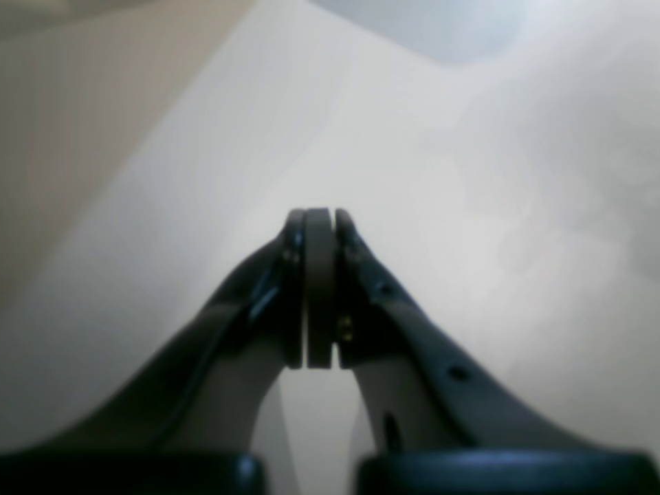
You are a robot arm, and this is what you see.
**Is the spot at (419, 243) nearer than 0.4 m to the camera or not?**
Yes

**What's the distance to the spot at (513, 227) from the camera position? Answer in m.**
0.206 m

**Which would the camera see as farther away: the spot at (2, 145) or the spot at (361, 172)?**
The spot at (2, 145)

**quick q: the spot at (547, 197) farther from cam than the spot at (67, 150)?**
No

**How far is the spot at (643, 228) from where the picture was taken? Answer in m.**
0.198 m

